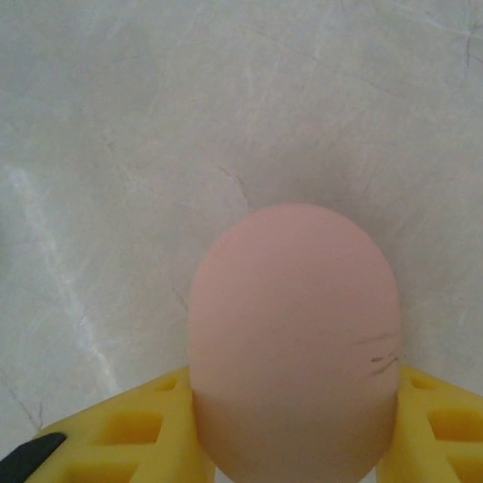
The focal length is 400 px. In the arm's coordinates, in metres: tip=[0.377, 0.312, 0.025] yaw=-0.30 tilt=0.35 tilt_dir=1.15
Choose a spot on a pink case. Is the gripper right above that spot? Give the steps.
Pink case: at (293, 333)
Where the gripper would land: (294, 392)
Gap right in the image ≈ -0.001 m
Gap up in the image ≈ 0.021 m
Image right, in the arm's axes = (cos(yaw), sin(yaw)) = (cos(-0.30), sin(-0.30)) = (0.955, -0.296)
Image up, in the arm's axes = (-sin(yaw), cos(yaw)) = (0.296, 0.955)
Move = gap right × image right + gap up × image up = -0.001 × (0.955, -0.296) + 0.021 × (0.296, 0.955) = (0.005, 0.020) m
New position = tip + move = (0.377, 0.312) + (0.005, 0.020) = (0.382, 0.332) m
Length of the move = √(0.005² + 0.020²) = 0.021 m
Lined up (within 0.02 m)? 0.021 ≥ 0.02, so no
